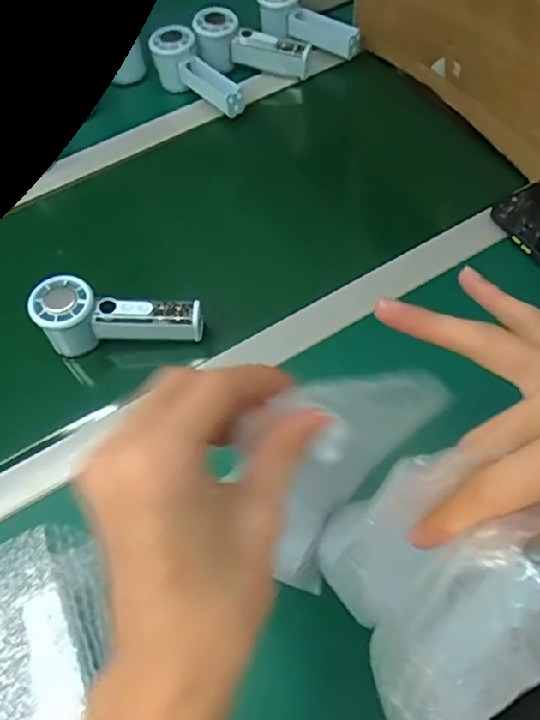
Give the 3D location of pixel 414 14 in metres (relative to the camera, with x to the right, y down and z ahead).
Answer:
(0.167, -0.400, 0.660)

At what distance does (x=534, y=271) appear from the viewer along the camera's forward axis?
0.569 metres

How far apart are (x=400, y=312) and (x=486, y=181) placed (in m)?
0.510

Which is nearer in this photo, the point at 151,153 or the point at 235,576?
the point at 235,576

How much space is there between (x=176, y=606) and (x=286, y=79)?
2.304ft

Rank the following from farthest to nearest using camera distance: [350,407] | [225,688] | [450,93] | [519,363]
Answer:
[450,93] > [350,407] > [519,363] > [225,688]

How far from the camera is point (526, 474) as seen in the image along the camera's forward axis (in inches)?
8.31

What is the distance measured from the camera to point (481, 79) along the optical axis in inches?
24.52

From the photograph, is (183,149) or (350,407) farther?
(183,149)

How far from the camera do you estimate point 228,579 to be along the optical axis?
199mm

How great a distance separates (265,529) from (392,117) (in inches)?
25.95

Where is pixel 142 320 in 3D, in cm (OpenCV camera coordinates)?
(-11.8, -3.7, 53.0)

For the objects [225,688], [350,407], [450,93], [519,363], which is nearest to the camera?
[225,688]

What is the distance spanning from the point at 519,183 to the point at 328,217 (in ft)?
0.747

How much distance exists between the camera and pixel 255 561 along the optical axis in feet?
0.680

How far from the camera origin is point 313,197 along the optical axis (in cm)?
73.5

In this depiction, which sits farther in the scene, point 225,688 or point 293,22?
point 293,22

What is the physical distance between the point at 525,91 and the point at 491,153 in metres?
0.095

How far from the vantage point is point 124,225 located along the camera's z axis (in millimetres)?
767

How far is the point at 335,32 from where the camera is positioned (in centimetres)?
72.4

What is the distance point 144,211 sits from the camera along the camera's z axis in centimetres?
76.1

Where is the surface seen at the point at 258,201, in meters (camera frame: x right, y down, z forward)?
(-0.015, -0.208, 0.747)

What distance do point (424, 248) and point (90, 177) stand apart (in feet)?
1.413
